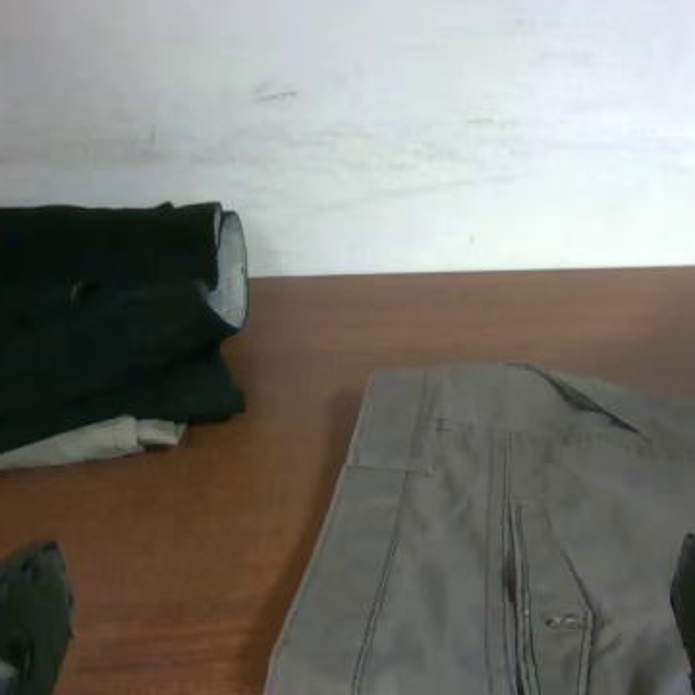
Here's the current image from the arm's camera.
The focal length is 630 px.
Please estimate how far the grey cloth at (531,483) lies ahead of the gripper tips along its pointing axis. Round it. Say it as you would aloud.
twenty-two centimetres
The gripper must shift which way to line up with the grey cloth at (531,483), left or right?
right
